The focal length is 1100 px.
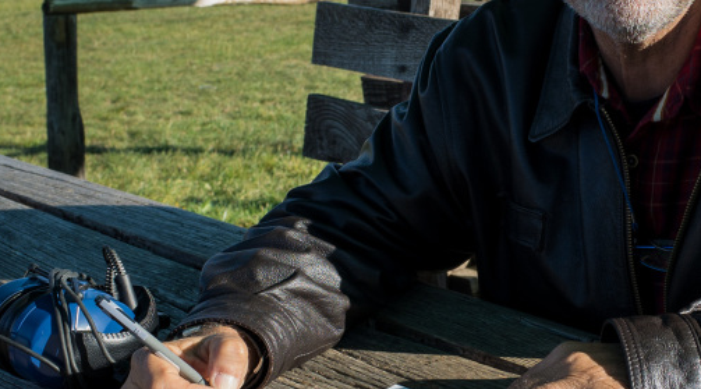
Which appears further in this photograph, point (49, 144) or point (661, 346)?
point (49, 144)

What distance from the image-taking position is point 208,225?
2.65m

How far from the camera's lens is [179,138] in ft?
26.3

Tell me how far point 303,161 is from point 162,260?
475 centimetres

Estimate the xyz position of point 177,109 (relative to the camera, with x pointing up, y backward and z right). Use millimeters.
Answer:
(694, -9058, -1392)

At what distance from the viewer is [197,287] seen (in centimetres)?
224

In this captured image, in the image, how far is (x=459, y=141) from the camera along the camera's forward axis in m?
2.09

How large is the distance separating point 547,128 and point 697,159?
0.27 metres

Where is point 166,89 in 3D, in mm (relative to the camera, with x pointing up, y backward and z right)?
(931, -9893, -1619)

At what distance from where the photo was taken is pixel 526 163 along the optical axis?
6.56 feet

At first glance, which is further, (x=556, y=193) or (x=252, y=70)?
(x=252, y=70)

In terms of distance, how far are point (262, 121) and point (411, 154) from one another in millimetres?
6322

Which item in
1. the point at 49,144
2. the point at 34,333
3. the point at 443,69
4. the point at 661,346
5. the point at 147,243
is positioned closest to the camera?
the point at 661,346

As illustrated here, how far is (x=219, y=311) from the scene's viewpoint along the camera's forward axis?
1.82 meters

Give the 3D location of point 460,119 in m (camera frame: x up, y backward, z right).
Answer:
(0.14, -2.10, 0.21)

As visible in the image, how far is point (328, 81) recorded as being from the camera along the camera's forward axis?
32.8ft

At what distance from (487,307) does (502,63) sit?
18.2 inches

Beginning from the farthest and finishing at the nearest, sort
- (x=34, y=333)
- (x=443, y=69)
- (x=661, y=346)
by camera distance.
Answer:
(x=443, y=69), (x=34, y=333), (x=661, y=346)

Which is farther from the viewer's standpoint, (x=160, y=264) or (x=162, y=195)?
(x=162, y=195)

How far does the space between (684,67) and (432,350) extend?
668 millimetres

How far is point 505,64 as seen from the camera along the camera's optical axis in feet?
6.77

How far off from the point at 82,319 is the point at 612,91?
100cm

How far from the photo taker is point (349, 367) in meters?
1.82
